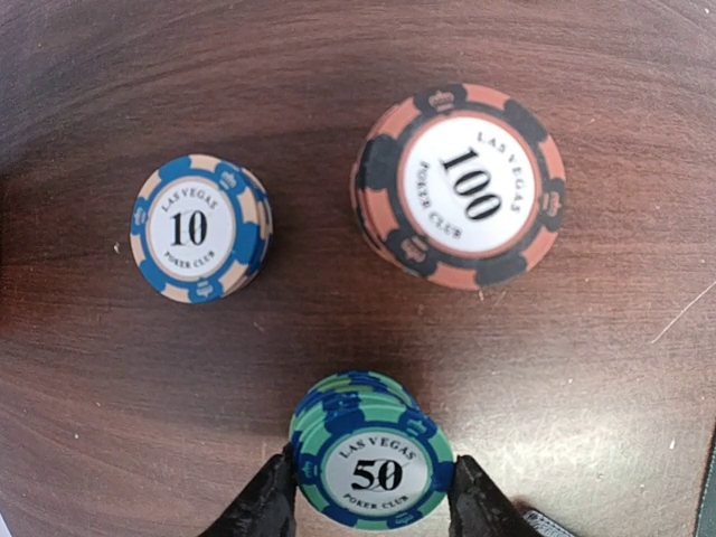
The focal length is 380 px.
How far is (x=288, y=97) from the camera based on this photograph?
0.105 metres

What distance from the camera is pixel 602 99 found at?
0.103 metres

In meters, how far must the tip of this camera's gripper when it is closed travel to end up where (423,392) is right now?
0.031

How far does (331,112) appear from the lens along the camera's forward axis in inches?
4.14

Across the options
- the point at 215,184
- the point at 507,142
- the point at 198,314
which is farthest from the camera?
the point at 198,314

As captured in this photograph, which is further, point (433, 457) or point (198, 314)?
point (198, 314)

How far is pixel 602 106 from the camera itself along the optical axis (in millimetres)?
103

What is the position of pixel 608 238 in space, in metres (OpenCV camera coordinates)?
(0.080, -0.014, 0.107)

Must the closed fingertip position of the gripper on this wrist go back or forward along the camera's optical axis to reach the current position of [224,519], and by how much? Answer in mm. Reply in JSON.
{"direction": "back", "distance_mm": 33}

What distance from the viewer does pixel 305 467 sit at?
8.6 centimetres

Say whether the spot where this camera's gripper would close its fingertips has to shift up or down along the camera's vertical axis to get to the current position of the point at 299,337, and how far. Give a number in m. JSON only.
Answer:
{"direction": "up", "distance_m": 0.036}

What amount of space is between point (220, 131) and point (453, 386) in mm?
108

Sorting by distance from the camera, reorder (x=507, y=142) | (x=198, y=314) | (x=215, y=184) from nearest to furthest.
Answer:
(x=507, y=142) < (x=215, y=184) < (x=198, y=314)

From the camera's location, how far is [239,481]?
0.384 feet

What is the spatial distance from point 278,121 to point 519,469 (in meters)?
0.141

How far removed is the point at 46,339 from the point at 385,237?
0.478ft

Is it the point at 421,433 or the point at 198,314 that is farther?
the point at 198,314

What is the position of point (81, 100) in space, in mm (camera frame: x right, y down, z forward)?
(-111, -69, 105)

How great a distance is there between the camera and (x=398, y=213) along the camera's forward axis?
0.221ft

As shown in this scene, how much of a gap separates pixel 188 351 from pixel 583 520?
167 millimetres

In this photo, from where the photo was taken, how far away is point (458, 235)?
0.222ft

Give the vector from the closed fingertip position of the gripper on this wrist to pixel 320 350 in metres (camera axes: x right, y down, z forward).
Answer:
(-0.015, -0.032, 0.019)

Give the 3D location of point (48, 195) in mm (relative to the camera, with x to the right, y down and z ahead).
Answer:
(-125, -33, 109)

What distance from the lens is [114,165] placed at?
0.352 ft

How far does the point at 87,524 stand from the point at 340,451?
0.158 metres

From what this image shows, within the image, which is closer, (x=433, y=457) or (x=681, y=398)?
(x=433, y=457)

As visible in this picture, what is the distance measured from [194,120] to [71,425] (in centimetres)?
13.4
